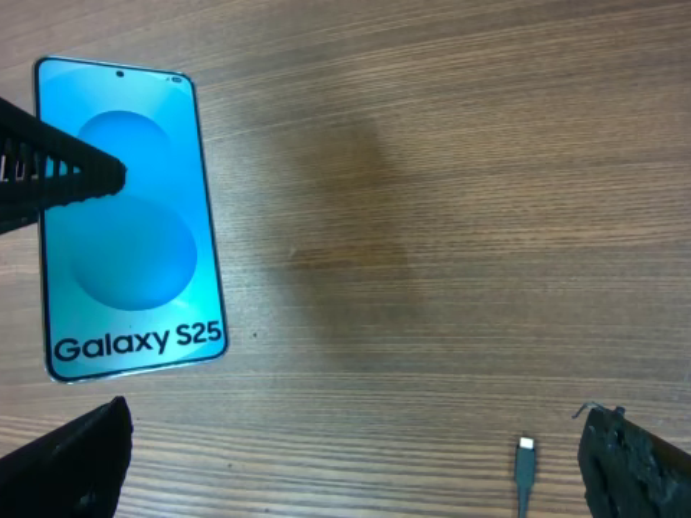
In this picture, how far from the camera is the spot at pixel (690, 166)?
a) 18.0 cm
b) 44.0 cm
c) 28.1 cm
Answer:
c
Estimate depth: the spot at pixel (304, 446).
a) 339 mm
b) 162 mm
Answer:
a
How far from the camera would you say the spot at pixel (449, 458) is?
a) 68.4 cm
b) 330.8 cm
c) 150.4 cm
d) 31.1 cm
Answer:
d
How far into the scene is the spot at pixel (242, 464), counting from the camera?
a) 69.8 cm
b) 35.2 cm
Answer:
b
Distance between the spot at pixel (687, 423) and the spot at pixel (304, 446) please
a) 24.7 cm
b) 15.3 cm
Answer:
a
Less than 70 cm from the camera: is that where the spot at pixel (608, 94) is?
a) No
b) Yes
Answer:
b
